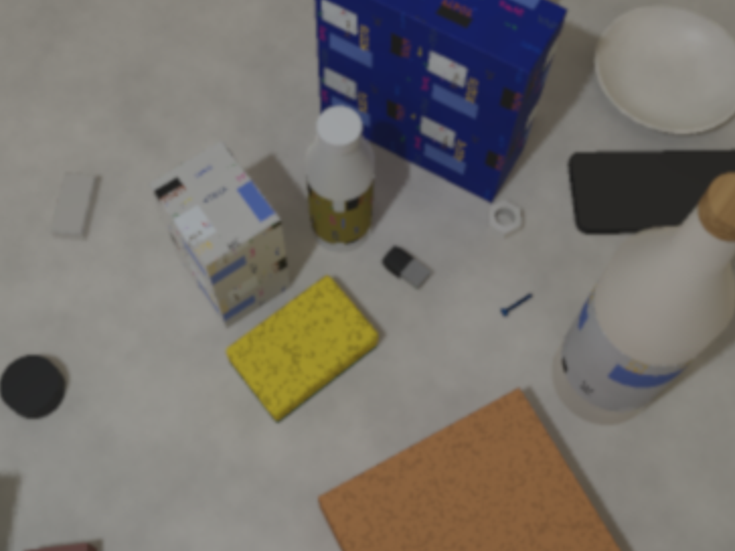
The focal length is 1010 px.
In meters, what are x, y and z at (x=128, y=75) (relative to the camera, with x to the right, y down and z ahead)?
(-0.208, -0.174, 0.868)

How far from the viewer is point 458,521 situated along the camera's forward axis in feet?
2.261

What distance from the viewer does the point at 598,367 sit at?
667mm

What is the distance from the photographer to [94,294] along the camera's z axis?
792mm

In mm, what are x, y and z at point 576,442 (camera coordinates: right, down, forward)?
(153, 122, 755)

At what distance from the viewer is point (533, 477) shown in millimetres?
701

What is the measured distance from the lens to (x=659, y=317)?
22.64 inches

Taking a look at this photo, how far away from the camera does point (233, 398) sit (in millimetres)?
763

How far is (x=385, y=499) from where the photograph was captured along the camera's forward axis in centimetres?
69.4

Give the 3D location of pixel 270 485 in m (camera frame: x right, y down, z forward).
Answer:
(-0.070, 0.150, 0.740)

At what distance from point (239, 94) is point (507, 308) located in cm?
29.4

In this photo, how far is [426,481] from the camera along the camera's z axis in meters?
0.699

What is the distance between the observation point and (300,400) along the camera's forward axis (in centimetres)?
74.6
